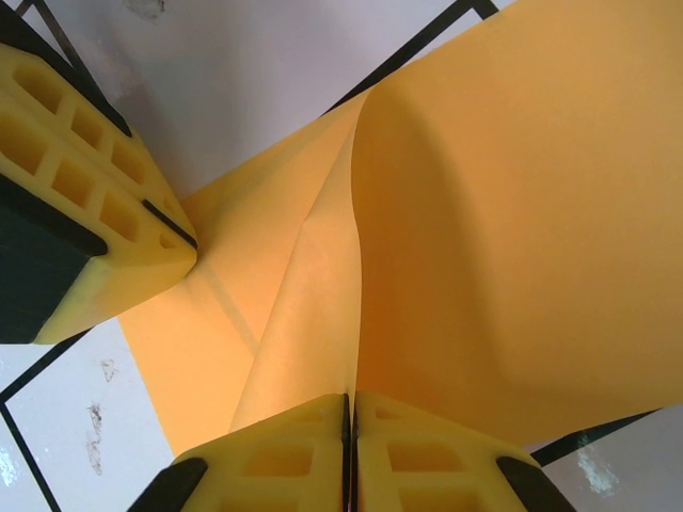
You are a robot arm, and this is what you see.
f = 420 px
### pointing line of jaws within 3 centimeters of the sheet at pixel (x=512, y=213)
No.

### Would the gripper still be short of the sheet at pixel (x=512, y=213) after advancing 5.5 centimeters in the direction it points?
No.

